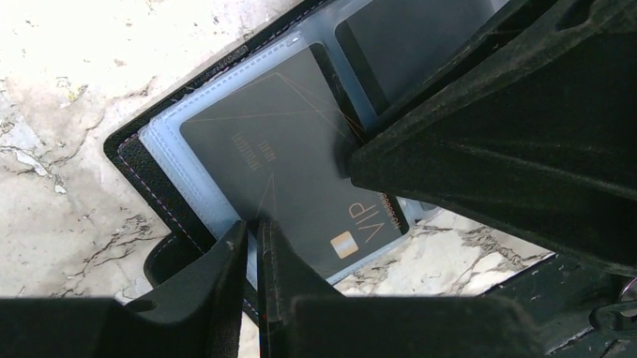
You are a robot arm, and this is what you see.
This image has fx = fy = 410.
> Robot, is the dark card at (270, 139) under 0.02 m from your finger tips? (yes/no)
No
